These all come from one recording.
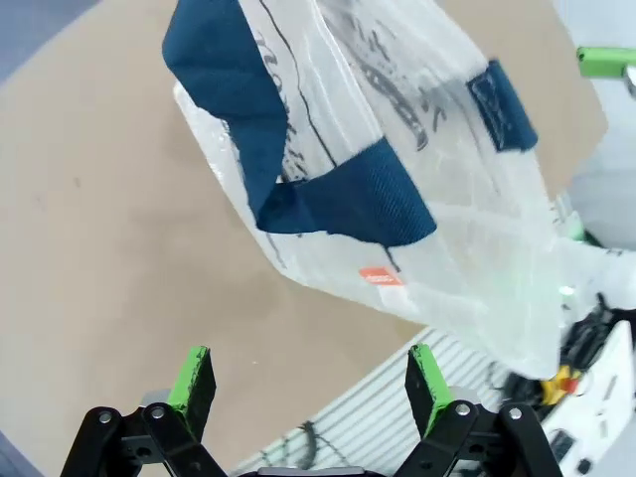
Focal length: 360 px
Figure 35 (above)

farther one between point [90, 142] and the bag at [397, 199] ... point [90, 142]
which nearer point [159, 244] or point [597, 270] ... point [159, 244]
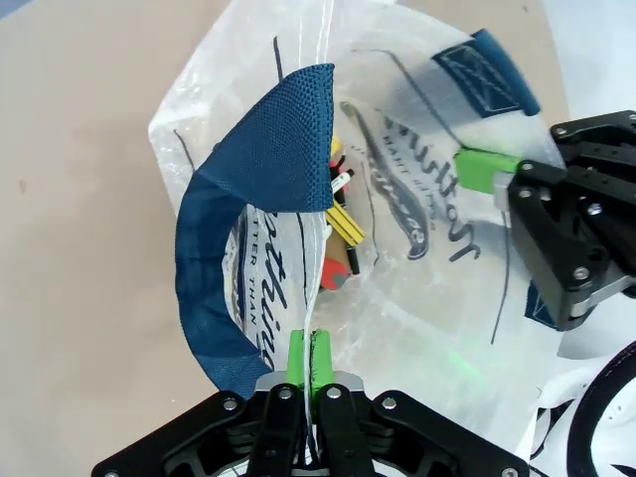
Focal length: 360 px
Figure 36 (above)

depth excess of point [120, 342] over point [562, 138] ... 0.210 m
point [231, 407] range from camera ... 0.093 m
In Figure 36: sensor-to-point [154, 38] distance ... 0.292 m
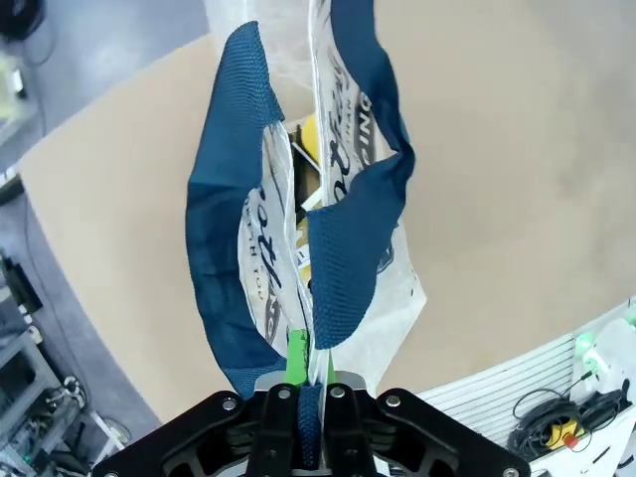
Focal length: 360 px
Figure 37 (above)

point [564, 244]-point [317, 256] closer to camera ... point [317, 256]
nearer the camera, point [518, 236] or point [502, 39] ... point [502, 39]
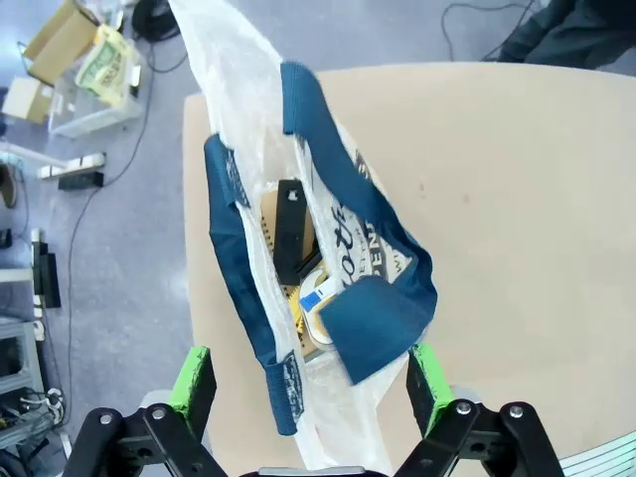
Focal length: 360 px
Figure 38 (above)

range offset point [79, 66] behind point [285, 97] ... 1.224 m
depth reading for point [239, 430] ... 0.466 m
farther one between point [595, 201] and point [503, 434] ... point [595, 201]
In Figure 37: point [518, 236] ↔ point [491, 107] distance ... 0.182 m
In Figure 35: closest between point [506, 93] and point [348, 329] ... point [506, 93]
